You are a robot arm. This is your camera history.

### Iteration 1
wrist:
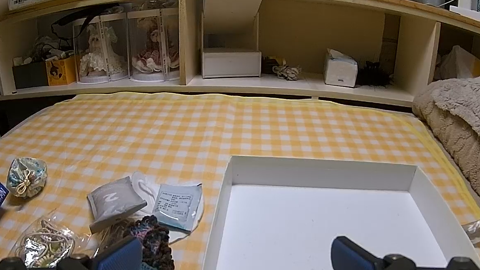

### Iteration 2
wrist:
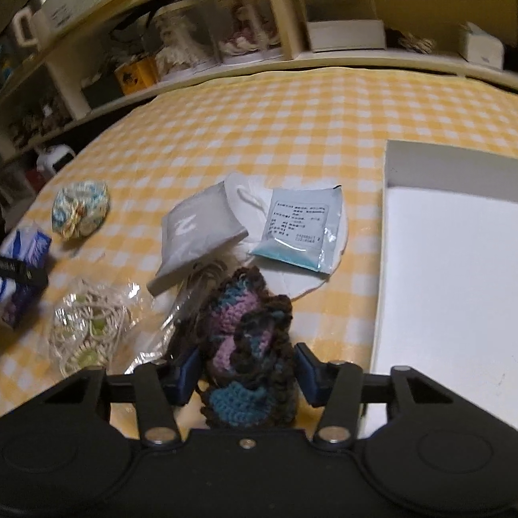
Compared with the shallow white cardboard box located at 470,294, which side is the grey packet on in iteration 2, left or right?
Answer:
Left.
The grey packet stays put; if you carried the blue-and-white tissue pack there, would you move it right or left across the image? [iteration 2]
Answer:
Right.
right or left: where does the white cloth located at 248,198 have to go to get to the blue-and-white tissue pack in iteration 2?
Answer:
Left.
